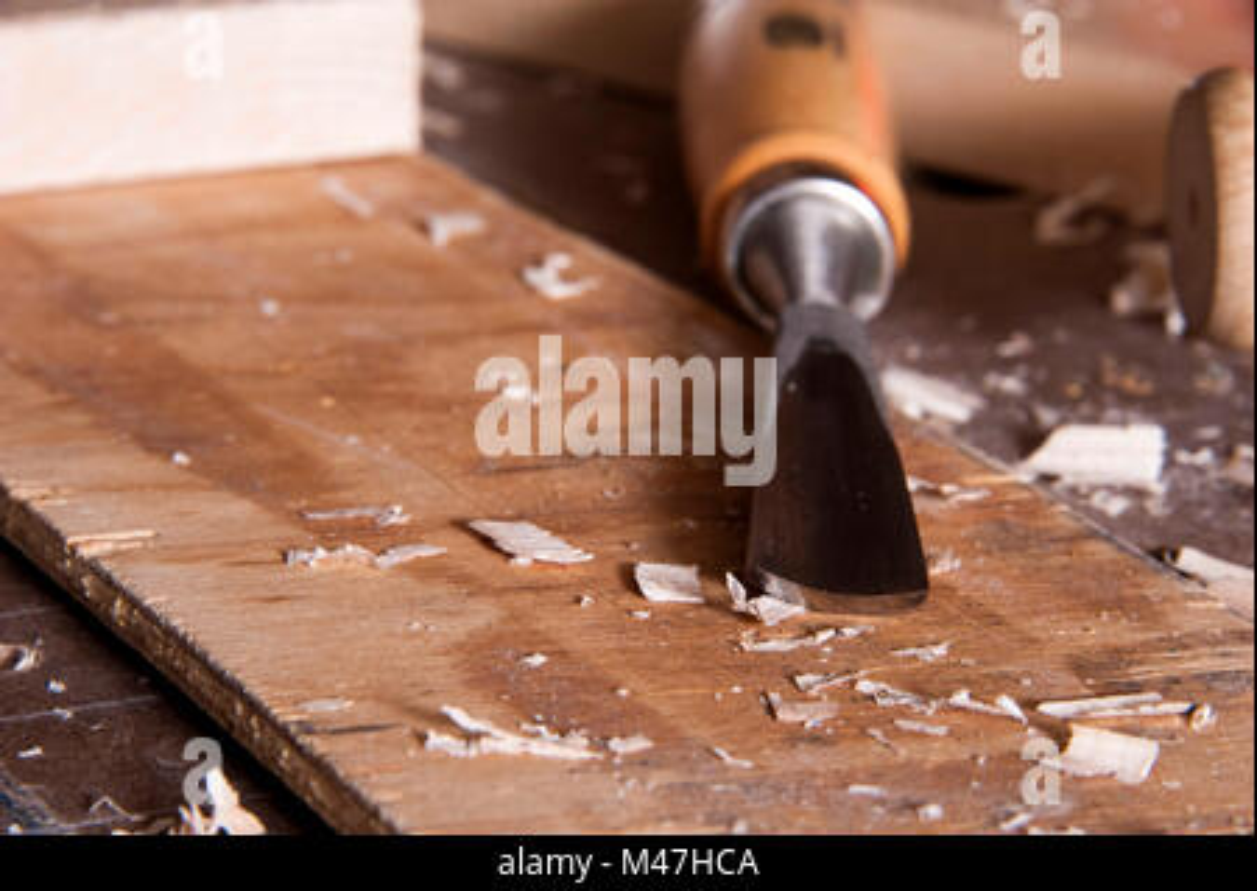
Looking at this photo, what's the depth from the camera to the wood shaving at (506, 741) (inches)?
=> 14.5 inches
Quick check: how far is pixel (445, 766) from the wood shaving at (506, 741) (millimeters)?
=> 10 millimeters
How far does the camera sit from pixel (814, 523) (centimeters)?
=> 40.6 centimeters
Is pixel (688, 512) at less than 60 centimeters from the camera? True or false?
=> true
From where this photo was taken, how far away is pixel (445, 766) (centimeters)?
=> 36.3 centimeters
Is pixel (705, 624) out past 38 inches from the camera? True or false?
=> false
